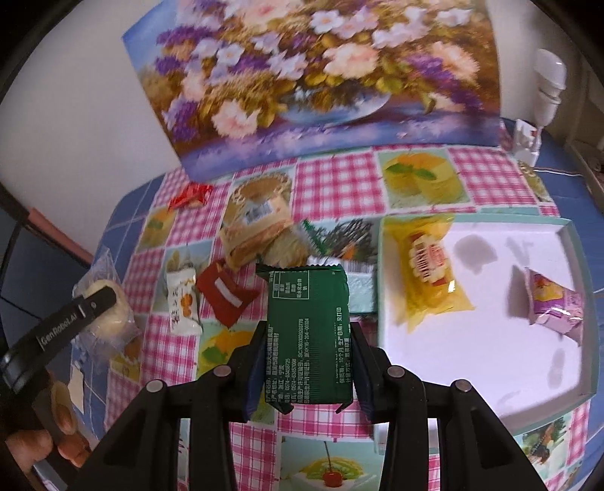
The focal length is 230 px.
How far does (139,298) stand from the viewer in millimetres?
341

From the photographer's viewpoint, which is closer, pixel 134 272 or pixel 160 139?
pixel 134 272

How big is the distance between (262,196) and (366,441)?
13.60 inches

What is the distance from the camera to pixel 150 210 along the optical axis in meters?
0.454

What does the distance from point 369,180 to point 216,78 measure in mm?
289

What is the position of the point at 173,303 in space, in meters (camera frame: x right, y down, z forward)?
(-0.180, 0.050, 0.275)

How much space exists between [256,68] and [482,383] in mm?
476

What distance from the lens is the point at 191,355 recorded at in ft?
0.857

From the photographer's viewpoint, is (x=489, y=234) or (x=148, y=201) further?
(x=148, y=201)

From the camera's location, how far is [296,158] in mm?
360

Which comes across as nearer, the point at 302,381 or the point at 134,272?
the point at 302,381

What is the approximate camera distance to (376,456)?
0.157 m

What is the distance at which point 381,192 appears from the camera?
280mm

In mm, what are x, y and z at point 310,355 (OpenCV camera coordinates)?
(2, 40, 100)

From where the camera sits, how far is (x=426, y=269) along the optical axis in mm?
178

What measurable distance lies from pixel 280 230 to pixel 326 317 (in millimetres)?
178

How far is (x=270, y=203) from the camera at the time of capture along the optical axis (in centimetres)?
27.4
